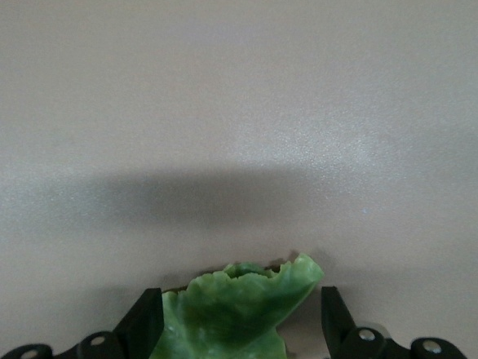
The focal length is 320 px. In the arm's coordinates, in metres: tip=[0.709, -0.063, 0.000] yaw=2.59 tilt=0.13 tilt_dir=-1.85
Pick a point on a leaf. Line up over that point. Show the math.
Leaf: at (222, 321)
Spot straight below the gripper: (242, 295)
Error right in the picture ≈ -0.008 m
Error up in the picture ≈ -0.007 m
Picture right, in the arm's axes = (cos(yaw), sin(yaw)) = (cos(2.59), sin(2.59)) = (-0.852, 0.524)
Picture up, in the arm's axes = (-sin(yaw), cos(yaw)) = (-0.524, -0.852)
Move = error right · picture right + error up · picture up = -0.008 · (-0.852, 0.524) + (-0.007) · (-0.524, -0.852) = (0.010, 0.002) m
New position = tip + move = (0.709, -0.063) + (0.010, 0.002) = (0.719, -0.061) m
Length of the move = √(0.010² + 0.002²) = 0.010 m
Lined up already (within 0.02 m)? 0.010 < 0.02, so yes
